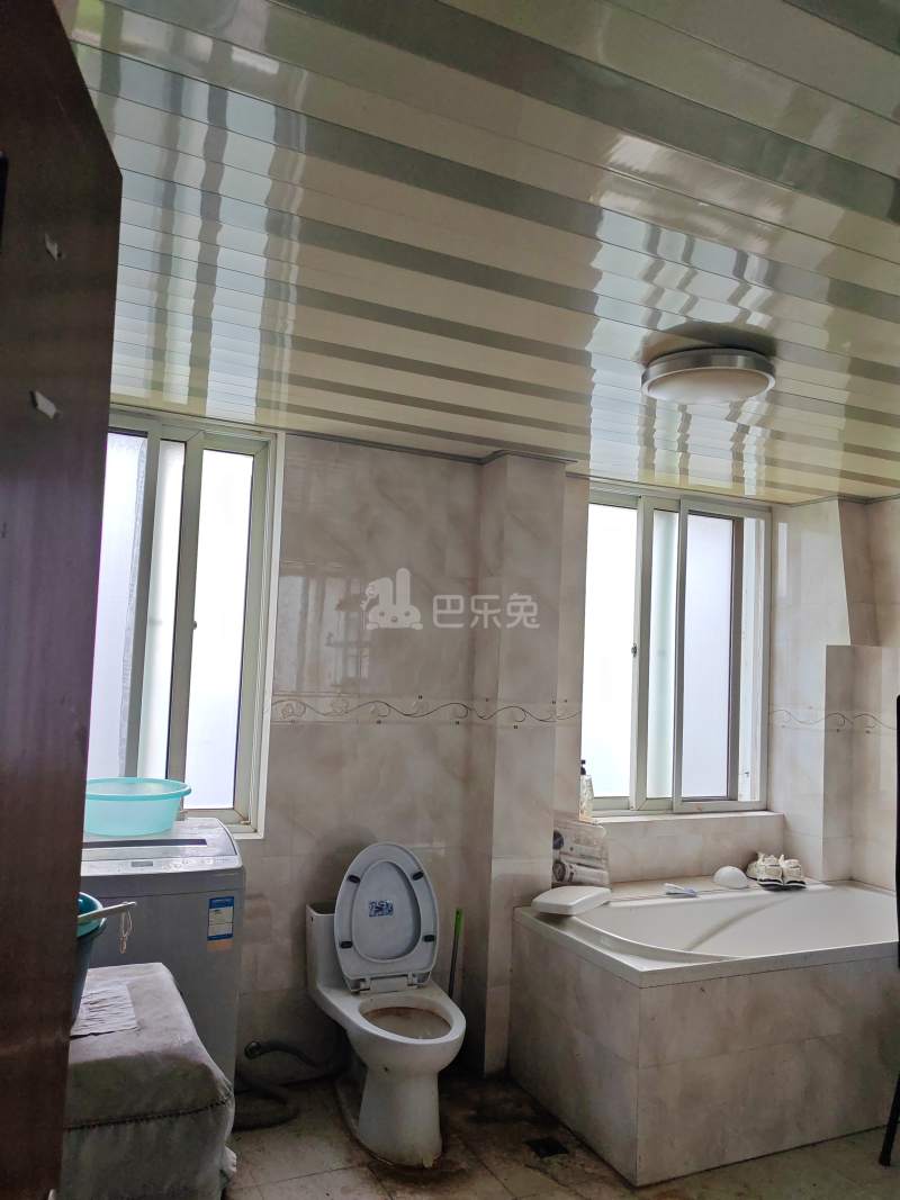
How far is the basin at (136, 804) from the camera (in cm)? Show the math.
Opposite edges: (85, 794), (189, 794)
Real size: about 29.4 cm
Size in the image = 189 - 85 = 104 px
Focal length: about 940 px
Distance from the camera = focal length * real size / size in the image = 940 * 29.4 / 104 = 265.7 cm
